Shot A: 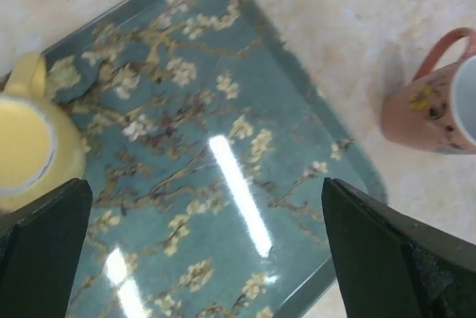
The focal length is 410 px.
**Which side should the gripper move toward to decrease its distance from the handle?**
right

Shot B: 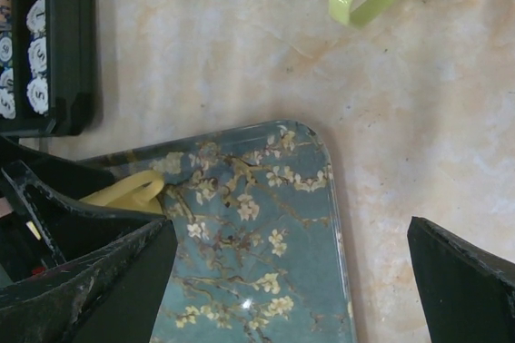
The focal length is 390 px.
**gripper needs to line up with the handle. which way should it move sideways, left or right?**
right

